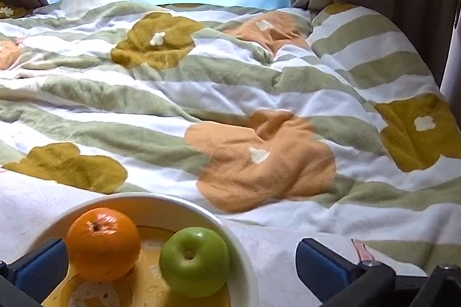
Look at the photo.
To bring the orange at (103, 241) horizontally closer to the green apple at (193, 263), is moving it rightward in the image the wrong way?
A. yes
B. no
B
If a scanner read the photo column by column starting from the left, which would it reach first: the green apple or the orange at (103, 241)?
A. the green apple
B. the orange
B
